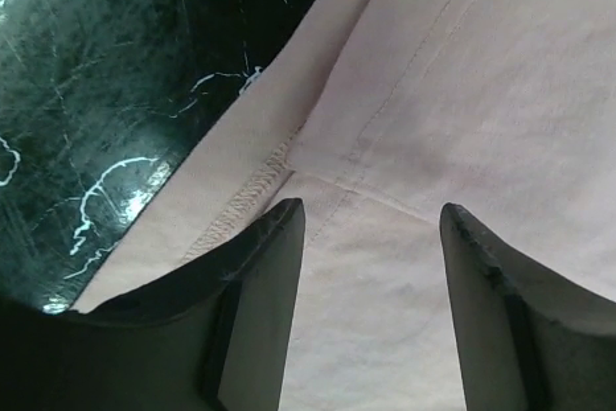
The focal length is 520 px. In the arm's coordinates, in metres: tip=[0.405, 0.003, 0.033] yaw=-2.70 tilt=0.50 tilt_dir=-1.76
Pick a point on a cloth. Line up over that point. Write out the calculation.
Cloth: at (551, 48)
Spot straight below the gripper: (353, 183)
Offset right in the picture ≈ 0.065 m
Offset up in the picture ≈ 0.040 m
Picture right, in the arm's axes = (cos(yaw), sin(yaw)) = (cos(-2.70), sin(-2.70)) = (-0.904, -0.427)
Picture up, in the arm's axes = (-sin(yaw), cos(yaw)) = (0.427, -0.904)
Move = offset right × picture right + offset up × picture up = 0.065 × (-0.904, -0.427) + 0.040 × (0.427, -0.904) = (-0.042, -0.064) m
Goal = tip + move = (0.405, 0.003) + (-0.042, -0.064) = (0.363, -0.061) m
Distance to move = √((-0.042)² + (-0.064)²) = 0.077 m
Lined up before the move (within 0.02 m)? 0.077 ≥ 0.02, so no
